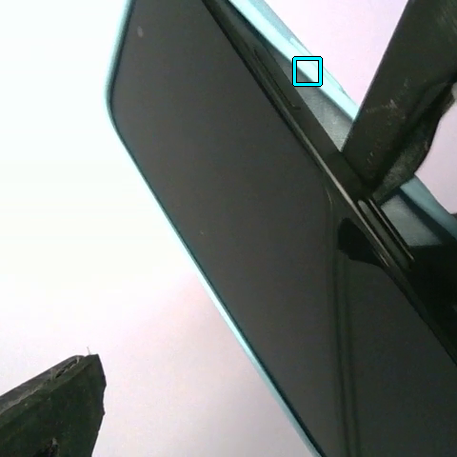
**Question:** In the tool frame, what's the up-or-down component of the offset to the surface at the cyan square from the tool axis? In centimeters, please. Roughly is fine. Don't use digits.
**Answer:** up by six centimetres

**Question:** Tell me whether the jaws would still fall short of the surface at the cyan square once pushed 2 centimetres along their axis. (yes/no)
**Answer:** yes

